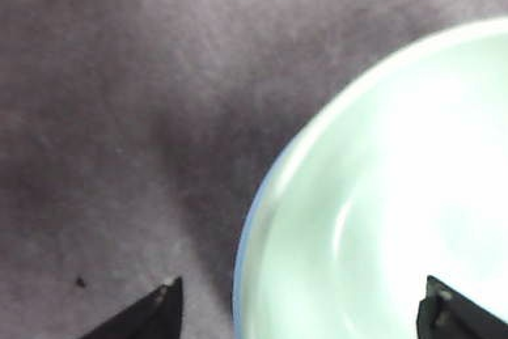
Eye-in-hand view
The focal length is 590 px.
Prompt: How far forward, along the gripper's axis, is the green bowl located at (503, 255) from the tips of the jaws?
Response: 3.5 inches

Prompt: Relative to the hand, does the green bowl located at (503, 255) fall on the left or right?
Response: right

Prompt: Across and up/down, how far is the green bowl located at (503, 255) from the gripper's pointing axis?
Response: right 3.0 inches, down 1.4 inches

